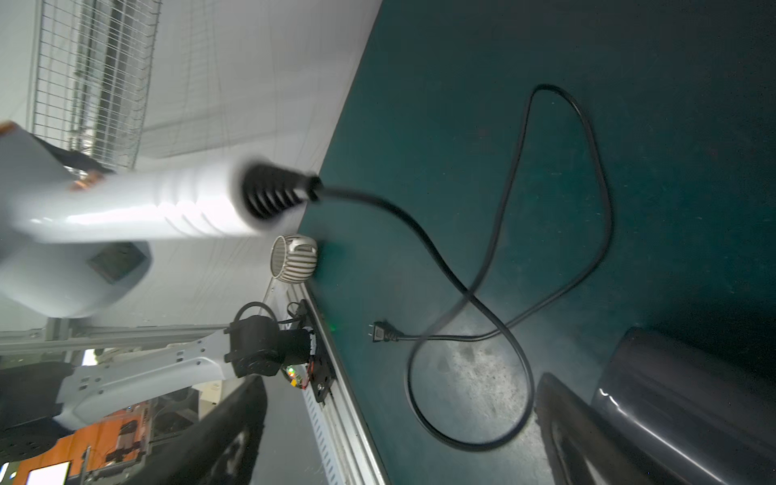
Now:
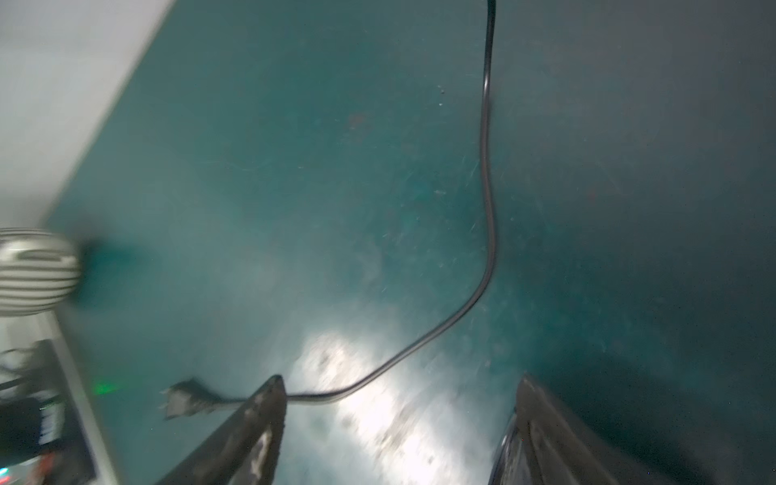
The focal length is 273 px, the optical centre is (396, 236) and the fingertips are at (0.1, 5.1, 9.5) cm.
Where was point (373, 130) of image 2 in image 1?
[494, 136]
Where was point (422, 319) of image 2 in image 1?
[547, 275]
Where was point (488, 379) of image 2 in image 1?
[607, 318]
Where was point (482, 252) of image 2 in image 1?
[597, 217]
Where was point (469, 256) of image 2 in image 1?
[585, 221]
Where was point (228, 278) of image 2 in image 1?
[401, 256]
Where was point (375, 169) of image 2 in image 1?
[499, 165]
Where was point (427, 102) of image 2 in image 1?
[530, 108]
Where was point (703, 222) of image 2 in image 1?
out of view
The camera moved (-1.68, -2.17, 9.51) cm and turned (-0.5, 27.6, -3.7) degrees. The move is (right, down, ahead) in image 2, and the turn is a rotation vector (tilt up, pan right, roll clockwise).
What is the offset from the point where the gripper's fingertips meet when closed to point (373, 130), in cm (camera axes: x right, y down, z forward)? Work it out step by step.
Same point in image 1: (494, 136)
Lens distortion: small, but non-square pixels can throw off triangulation
Estimated depth ≈ 25.6 cm
Right of the camera ≈ -2.2 cm
Down from the camera ≈ -9.2 cm
Offset = (right, down, depth) - fingertips = (-2.2, -9.2, 25.6) - (0.1, 5.1, 9.5) = (-2.3, -14.3, 16.1) cm
Between the fingers? no
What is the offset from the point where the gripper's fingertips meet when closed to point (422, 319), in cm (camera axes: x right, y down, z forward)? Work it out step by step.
Same point in image 1: (547, 275)
Lens distortion: small
Without the rotation = (547, 275) rotated by (0.5, -27.6, 3.7) degrees = (400, 272)
Parallax in y = 272 - 319 = -47 px
Pixels from centre = 272 - 236 = 36 px
Depth = (focal length * move down - pixels from centre * move ahead) / parallax = (273 * (-2.17) - 36 * 9.51) / (-47) = (-592.41 - 342.36) / (-47) = -934.77 / (-47) = 19.9 cm
Right of the camera ≈ 1.8 cm
Down from the camera ≈ 5.7 cm
Offset = (right, down, depth) - fingertips = (1.8, 5.7, 19.9) - (0.1, 5.1, 9.5) = (1.7, 0.6, 10.4) cm
Between the fingers? no
